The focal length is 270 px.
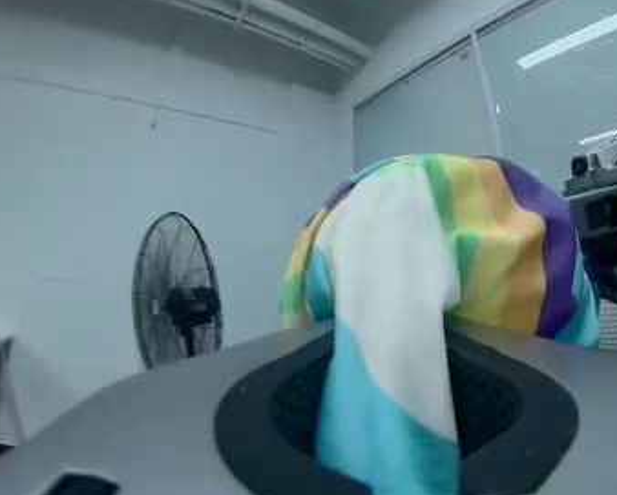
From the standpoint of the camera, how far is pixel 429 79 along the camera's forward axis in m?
1.268

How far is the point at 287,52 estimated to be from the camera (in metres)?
1.961

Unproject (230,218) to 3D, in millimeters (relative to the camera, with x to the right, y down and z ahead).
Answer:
(-495, -174, 1787)

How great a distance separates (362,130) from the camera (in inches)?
72.41

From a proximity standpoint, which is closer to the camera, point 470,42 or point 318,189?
point 470,42

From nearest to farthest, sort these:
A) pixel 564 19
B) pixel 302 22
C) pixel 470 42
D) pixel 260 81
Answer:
pixel 564 19 → pixel 470 42 → pixel 302 22 → pixel 260 81

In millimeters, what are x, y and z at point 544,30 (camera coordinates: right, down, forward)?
(978, -904, 645)

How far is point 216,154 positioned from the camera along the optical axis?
1741 mm

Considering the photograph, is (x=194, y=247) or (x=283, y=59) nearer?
(x=194, y=247)

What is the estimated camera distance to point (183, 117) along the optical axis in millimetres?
1636

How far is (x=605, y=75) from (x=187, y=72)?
7.572ft

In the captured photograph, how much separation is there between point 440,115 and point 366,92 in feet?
2.544

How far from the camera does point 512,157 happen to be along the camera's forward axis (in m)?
0.906

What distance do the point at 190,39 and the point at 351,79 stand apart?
1.272 m

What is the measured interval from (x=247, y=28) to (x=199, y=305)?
166.2 centimetres

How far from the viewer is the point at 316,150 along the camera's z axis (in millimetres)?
2055

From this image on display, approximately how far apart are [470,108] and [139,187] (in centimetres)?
187.1

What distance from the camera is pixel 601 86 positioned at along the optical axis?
1.691ft

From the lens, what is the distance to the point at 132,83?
1474mm

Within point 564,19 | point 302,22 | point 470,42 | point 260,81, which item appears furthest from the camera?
point 260,81

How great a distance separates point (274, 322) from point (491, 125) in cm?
173.4

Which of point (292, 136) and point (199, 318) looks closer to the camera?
point (199, 318)

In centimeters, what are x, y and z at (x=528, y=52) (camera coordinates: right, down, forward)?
(93.1, -82.8, 74.0)
